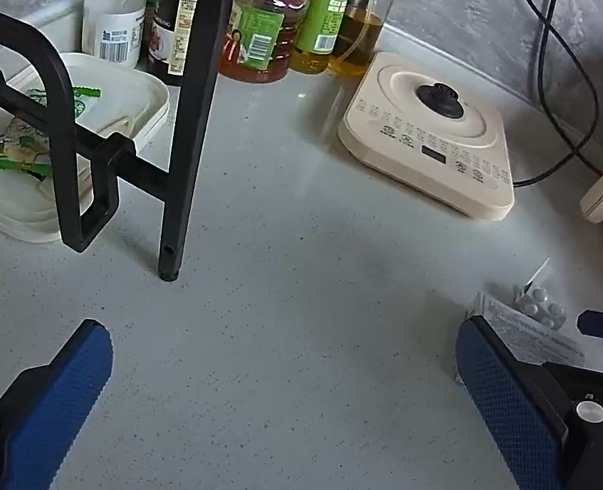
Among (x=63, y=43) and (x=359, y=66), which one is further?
(x=359, y=66)

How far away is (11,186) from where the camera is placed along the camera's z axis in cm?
21.5

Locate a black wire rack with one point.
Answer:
(183,65)

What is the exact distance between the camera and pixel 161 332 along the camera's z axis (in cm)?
21.9

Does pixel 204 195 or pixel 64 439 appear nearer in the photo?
pixel 64 439

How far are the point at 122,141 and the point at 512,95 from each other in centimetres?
47.1

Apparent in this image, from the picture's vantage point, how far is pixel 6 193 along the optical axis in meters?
0.213

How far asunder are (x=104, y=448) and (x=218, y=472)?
54 millimetres

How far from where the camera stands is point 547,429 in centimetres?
6.8

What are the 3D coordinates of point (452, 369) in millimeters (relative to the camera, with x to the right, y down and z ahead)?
(96, 80, 260)

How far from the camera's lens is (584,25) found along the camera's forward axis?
39.0cm

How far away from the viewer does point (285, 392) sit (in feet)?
0.723

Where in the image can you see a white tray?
(133, 94)

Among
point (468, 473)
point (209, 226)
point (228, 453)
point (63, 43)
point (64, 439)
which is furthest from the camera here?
point (63, 43)

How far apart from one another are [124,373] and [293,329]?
0.318ft

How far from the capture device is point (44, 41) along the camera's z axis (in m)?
0.115

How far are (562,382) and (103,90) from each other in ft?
1.190

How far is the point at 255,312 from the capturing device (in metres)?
0.246

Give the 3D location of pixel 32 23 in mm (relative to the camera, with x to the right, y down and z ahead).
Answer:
(-218, -175, 272)
